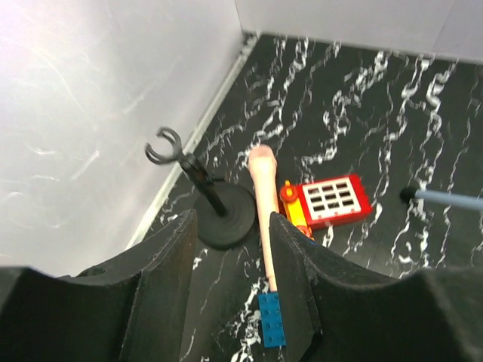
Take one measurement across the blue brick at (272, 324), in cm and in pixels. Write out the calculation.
Physical span ≈ 6.5 cm
Edge pixels: (268, 293), (275, 346)
Span in the image = √((275 - 268)² + (346 - 293)²) = 53 px
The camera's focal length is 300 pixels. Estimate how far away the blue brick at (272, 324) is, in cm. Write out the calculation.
Depth = focal length · physical span / span in the image = 300 · 6.5 / 53 = 36.8 cm
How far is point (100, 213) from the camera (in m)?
0.49
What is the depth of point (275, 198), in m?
0.47
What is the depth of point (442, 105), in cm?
50.7
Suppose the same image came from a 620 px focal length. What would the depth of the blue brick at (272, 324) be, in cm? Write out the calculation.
Depth = focal length · physical span / span in the image = 620 · 6.5 / 53 = 76.0 cm
